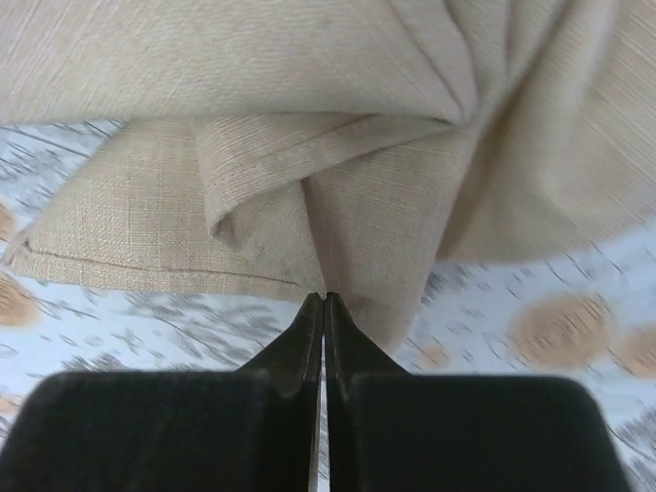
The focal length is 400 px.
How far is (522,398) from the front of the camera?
3.3 centimetres

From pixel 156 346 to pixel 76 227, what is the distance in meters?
0.07

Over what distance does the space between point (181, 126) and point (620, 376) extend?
19.9 centimetres

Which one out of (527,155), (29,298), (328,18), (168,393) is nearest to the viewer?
(168,393)

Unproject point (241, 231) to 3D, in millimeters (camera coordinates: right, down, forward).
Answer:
(-30, -7, 138)

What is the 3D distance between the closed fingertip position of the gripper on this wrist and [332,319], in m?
0.04

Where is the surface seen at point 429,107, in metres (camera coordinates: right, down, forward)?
(0.028, -0.039, 0.110)

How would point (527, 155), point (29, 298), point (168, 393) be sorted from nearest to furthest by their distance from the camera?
point (168, 393)
point (527, 155)
point (29, 298)

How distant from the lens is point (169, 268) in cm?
14.8

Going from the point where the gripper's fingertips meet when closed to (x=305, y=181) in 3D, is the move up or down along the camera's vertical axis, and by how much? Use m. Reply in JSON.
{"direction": "up", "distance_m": 0.042}

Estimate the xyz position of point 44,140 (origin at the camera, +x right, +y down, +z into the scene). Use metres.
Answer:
(-0.102, -0.039, 0.143)

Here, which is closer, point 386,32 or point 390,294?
point 386,32

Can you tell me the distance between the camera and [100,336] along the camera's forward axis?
0.18 metres

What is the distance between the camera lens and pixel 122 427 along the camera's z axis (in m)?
0.03

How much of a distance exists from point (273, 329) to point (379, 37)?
4.63 inches

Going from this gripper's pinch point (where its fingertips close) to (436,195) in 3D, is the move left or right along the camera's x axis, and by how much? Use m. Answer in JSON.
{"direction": "right", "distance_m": 0.037}

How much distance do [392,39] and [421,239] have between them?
6.3cm

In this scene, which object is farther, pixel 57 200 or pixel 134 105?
pixel 57 200

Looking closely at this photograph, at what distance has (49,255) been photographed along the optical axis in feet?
0.47

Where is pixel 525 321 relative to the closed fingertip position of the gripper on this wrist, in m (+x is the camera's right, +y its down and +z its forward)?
(0.080, 0.009, 0.011)

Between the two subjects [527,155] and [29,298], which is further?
[29,298]

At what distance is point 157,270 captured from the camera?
148 mm

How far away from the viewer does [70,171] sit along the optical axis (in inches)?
5.80

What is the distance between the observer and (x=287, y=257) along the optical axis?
14.2 cm

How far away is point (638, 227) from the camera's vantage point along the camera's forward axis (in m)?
0.14

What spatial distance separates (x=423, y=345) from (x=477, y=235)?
5.3 cm
